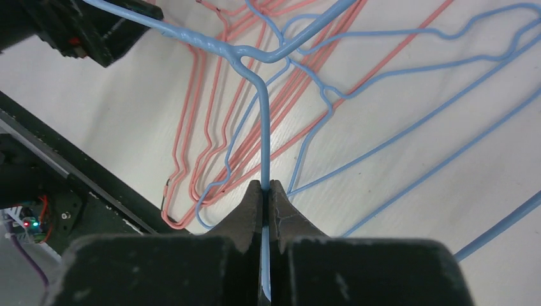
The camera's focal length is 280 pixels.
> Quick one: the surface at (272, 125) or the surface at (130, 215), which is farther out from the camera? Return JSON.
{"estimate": "surface at (130, 215)"}
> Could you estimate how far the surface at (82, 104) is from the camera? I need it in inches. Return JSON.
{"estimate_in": 15.5}
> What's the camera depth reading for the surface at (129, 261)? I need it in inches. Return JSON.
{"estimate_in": 1.3}
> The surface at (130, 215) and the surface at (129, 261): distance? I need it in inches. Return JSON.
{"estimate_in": 15.3}
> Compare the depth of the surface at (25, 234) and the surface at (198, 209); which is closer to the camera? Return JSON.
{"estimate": "surface at (198, 209)"}
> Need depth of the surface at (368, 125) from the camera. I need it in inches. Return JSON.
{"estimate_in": 11.2}
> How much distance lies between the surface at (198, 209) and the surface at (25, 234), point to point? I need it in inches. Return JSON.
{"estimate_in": 12.3}
